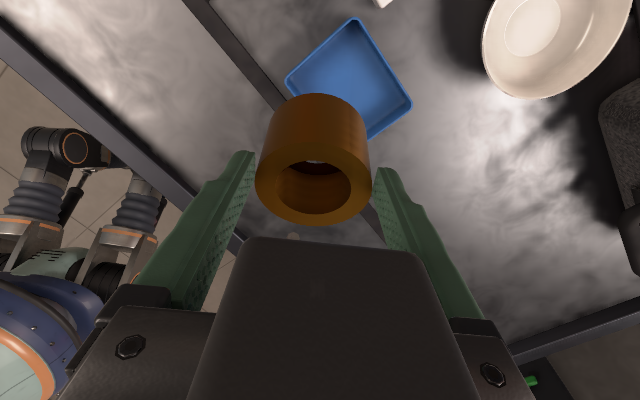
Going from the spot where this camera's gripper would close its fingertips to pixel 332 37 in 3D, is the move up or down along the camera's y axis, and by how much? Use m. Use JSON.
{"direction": "up", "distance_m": 0.183}

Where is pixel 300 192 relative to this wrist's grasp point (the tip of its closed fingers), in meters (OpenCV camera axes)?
(-0.012, 0.010, 0.050)

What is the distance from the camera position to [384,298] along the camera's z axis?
0.138 ft

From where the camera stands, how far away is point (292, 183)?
0.220m

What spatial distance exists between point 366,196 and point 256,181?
2.53 inches

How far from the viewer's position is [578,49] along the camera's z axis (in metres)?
0.383

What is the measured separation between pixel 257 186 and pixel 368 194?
65 mm

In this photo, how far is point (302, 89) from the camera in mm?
428

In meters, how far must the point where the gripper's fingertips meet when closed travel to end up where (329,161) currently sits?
0.013

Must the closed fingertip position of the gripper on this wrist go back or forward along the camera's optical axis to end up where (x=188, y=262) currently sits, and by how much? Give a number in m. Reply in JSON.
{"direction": "back", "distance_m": 0.081}

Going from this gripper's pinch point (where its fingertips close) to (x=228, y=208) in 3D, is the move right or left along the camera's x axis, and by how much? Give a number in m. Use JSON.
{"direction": "left", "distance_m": 0.032}

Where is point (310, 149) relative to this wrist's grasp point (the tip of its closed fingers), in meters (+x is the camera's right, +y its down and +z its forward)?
(-0.002, -0.011, -0.015)

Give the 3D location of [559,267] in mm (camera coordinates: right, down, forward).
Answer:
(478, 135, 601)

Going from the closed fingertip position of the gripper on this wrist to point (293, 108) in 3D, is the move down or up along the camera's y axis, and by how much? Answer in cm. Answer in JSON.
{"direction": "up", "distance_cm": 3.9}

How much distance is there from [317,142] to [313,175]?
0.275 feet

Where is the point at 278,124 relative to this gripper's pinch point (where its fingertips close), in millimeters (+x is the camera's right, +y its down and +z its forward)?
(-21, -28, 6)

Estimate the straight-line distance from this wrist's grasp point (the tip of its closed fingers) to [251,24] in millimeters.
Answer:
319

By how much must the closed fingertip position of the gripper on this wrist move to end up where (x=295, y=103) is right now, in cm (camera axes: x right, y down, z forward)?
(-1.2, -4.3, 1.2)

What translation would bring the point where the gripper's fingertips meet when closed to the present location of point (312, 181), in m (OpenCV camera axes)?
(-0.003, 0.001, 0.061)

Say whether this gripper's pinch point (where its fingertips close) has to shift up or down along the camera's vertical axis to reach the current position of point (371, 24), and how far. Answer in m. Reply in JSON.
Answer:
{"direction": "up", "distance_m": 0.212}
